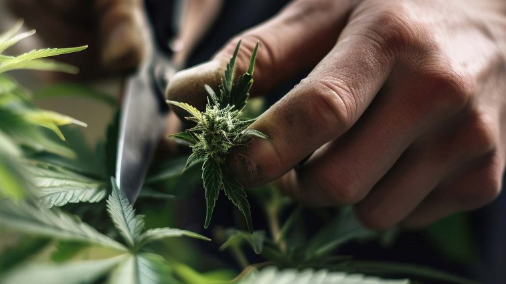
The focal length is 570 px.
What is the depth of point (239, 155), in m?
0.25
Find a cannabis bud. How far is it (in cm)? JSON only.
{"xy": [221, 135], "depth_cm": 23.9}
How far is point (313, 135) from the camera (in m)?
0.26
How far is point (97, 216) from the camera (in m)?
0.29
